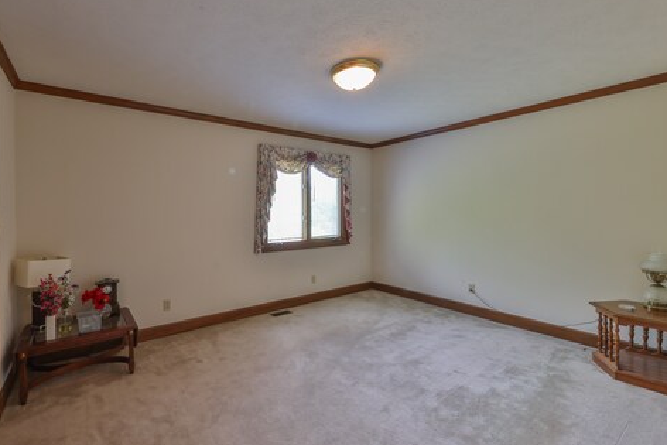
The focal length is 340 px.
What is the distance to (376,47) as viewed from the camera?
7.70 feet

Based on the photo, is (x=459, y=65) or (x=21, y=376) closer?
(x=21, y=376)

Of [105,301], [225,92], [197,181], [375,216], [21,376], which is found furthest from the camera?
[375,216]

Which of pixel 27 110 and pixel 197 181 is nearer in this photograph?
pixel 27 110

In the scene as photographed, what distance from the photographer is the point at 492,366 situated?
3114 millimetres

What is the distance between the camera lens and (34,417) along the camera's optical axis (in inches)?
77.6

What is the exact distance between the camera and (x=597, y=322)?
12.0 feet

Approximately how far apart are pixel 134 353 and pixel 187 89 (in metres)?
2.44

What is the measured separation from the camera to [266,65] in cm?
251

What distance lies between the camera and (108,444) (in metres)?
1.81

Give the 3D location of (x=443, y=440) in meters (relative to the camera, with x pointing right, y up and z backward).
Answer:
(0.61, -1.26, -2.12)

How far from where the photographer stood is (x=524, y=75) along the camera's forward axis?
3026 millimetres

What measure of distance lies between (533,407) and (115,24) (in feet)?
11.9

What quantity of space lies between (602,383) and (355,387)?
1872 mm

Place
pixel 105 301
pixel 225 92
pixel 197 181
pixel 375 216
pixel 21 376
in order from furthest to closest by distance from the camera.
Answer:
pixel 375 216
pixel 197 181
pixel 225 92
pixel 105 301
pixel 21 376

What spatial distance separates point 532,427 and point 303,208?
3.36m

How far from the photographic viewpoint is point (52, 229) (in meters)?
2.71

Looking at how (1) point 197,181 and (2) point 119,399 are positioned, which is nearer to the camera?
(2) point 119,399

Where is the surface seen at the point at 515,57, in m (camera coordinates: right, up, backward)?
(1.28, 1.21, -2.65)

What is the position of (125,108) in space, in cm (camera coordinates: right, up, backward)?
(-207, 113, -308)

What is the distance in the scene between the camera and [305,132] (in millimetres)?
4646

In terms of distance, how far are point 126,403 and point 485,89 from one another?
12.7 ft

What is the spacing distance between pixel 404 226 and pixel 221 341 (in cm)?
310
